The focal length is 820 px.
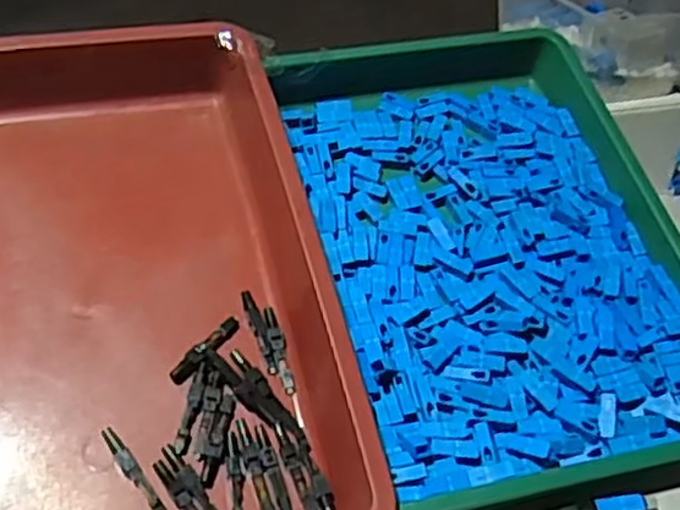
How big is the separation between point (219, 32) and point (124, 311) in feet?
0.641

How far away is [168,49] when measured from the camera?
1.796 feet

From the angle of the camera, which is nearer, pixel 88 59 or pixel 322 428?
pixel 322 428

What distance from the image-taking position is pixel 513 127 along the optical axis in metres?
0.582

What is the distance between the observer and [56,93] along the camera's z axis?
54.5 centimetres

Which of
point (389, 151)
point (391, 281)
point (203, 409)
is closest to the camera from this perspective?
point (203, 409)

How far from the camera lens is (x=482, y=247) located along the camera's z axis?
0.525m

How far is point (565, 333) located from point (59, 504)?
0.978 ft

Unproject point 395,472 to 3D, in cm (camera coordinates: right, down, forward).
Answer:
(2.8, 11.1, 42.2)

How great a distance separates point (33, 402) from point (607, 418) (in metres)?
0.313

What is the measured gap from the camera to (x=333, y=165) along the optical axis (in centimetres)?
54.3

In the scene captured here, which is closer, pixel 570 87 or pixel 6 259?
pixel 6 259

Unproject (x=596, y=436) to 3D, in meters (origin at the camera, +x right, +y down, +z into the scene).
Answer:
(0.138, 0.098, 0.454)

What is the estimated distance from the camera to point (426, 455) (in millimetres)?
429

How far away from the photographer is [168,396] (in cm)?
44.9

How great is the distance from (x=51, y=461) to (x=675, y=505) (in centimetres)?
33.0

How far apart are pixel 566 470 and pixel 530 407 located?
38 millimetres

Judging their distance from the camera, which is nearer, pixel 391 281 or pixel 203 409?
pixel 203 409

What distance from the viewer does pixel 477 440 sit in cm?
44.4

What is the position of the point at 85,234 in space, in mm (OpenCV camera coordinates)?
(-159, -13, 504)

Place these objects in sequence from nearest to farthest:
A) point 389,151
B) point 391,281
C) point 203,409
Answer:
point 203,409
point 391,281
point 389,151

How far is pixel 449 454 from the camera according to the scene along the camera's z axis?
0.436 m
